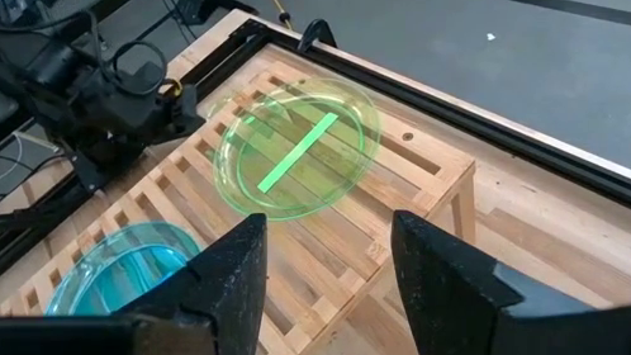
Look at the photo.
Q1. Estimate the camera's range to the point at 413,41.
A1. 208.1 centimeters

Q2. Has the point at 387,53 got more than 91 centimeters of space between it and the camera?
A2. yes

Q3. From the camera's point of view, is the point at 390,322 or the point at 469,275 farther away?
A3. the point at 390,322

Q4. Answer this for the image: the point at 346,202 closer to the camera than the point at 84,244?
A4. yes

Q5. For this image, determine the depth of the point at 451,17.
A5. 209.9 centimeters

